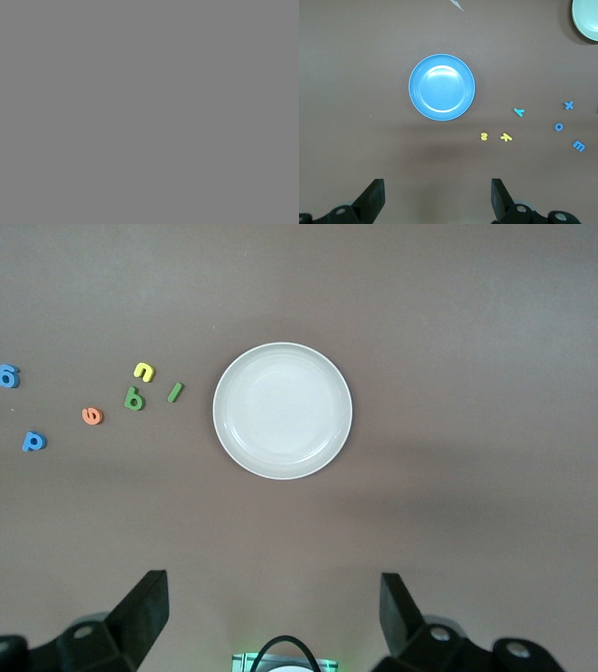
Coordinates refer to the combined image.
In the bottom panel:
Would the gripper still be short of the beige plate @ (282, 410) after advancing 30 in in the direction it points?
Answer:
No.
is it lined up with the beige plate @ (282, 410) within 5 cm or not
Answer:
No.
